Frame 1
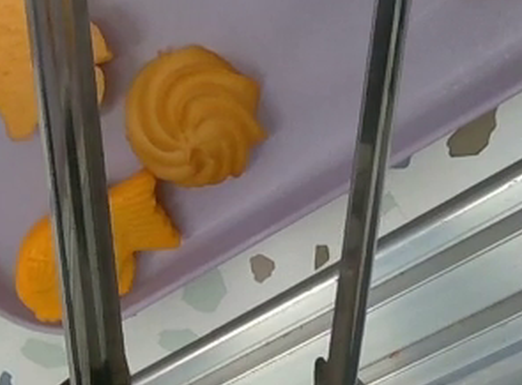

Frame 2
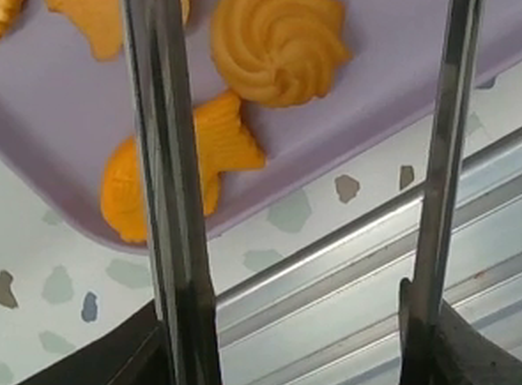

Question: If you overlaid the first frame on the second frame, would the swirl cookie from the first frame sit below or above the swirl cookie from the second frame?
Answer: below

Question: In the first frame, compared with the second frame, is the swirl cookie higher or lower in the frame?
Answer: lower

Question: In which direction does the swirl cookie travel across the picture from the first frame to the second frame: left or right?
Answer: right

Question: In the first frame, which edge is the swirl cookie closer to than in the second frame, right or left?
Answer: left

